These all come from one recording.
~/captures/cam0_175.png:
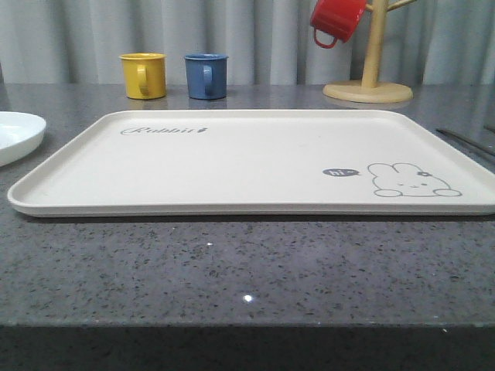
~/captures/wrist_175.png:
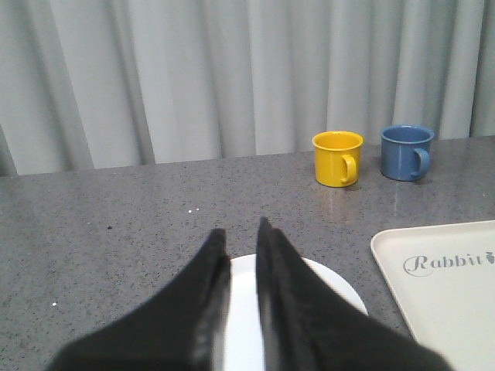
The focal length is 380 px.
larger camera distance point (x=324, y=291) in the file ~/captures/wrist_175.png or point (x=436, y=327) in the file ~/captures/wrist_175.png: Point (x=436, y=327) in the file ~/captures/wrist_175.png
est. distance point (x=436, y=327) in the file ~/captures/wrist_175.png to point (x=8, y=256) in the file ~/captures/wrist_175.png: 0.515 m
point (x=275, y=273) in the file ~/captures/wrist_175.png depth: 0.090 m
